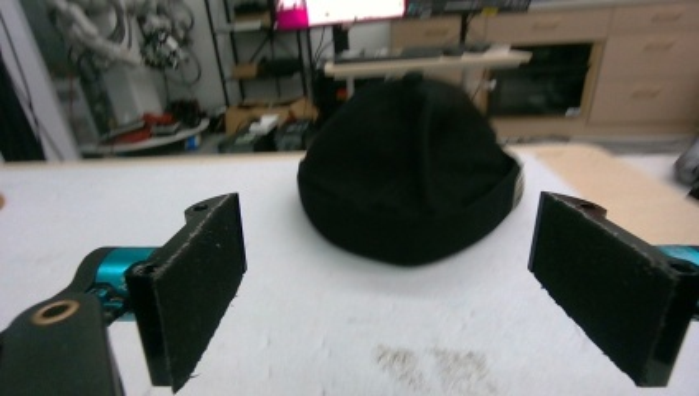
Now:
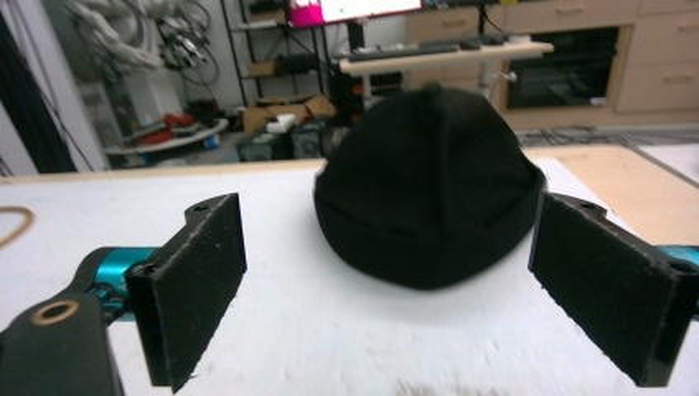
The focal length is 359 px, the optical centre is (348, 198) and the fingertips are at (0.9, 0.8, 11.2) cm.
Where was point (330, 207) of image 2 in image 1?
[314, 187]
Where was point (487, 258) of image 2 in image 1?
[465, 236]
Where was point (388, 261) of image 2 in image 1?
[370, 237]
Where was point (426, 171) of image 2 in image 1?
[407, 154]
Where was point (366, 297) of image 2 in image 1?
[349, 273]
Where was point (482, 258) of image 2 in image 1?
[461, 236]
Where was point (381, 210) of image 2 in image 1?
[364, 189]
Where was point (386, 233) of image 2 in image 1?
[368, 209]
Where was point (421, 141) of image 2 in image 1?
[403, 125]
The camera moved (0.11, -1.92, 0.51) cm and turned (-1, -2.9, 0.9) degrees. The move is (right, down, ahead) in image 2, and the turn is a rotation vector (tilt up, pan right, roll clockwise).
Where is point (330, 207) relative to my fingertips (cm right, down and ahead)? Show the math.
Match in image 1: (314, 187)
Lens distortion: small
Without the rotation = (314, 187) rotated by (1, 2.9, -0.9) degrees = (332, 181)
Shift in y = 181 − 207 = -26 px
Pixels from centre = 181 − 198 = -17 px
Depth = (focal length × move down − pixels from centre × move ahead) ÷ shift = (359 × (-1.92) − (-17) × 0.51) ÷ (-26) = (-689.28 − (-8.67)) ÷ (-26) = -680.61 ÷ (-26) = 26.2 cm
Right of the camera = (x − centre x) × depth ÷ focal length = (330 − 348) × 26.2 ÷ 359 = -1.3 cm
Down from the camera = (y − centre y) × depth ÷ focal length = (207 − 198) × 26.2 ÷ 359 = 0.7 cm
From the fingertips = (right, down, depth) − fingertips = (-1.3, 0.7, 26.2) − (0.9, 0.8, 11.2) = (-2.2, -0.1, 15.0) cm
Between the fingers? no
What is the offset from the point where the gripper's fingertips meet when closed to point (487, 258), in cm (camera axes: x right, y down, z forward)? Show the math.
Match in image 1: (465, 236)
Lens distortion: small
Without the rotation = (465, 236) rotated by (1, 2.9, -0.9) degrees = (486, 228)
Shift in y = 228 − 258 = -30 px
Pixels from centre = 228 − 198 = 30 px
Depth = (focal length × move down − pixels from centre × move ahead) ÷ shift = (359 × (-1.92) − 30 × 0.51) ÷ (-30) = (-689.28 − 15.3) ÷ (-30) = -704.58 ÷ (-30) = 23.5 cm
Right of the camera = (x − centre x) × depth ÷ focal length = (487 − 348) × 23.5 ÷ 359 = 9.1 cm
Down from the camera = (y − centre y) × depth ÷ focal length = (258 − 198) × 23.5 ÷ 359 = 3.9 cm
From the fingertips = (right, down, depth) − fingertips = (9.1, 3.9, 23.5) − (0.9, 0.8, 11.2) = (8.2, 3.1, 12.3) cm
Between the fingers? no
